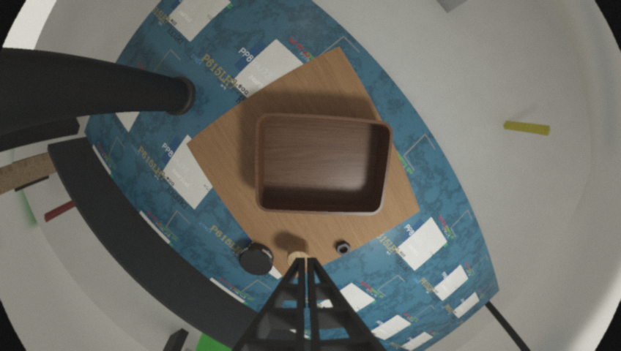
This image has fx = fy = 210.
finger-to-nut gap (centimeters):
42.5
L/R of the cylinder seen at (298, 250) w.r.t. gripper:
left
the point at (370, 76) lateral offset from the jaws (centimeters; positive means left):
-14.1
TCP delta to the point at (234, 103) (centimeters; positive means left and up and forward):
[14.8, 13.1, 34.0]
sideways and up-down TCP shift to the can seen at (256, 259) (centimeters; positive means left and up):
[11.6, -22.5]
the bin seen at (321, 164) fingertip range (centimeters):
34.6
the point at (289, 185) side-to-side offset from the jaws (centimeters; positive means left):
3.3
